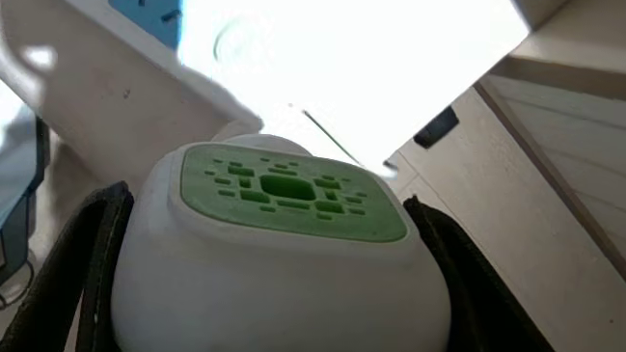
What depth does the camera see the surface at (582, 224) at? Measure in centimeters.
135.5 cm.
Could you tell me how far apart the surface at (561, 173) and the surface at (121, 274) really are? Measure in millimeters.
1221 mm.
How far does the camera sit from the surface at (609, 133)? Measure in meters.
0.924 m.
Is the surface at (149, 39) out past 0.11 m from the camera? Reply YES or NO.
YES.
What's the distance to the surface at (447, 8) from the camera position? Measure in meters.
0.327 m.
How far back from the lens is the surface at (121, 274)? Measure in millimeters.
85 mm.
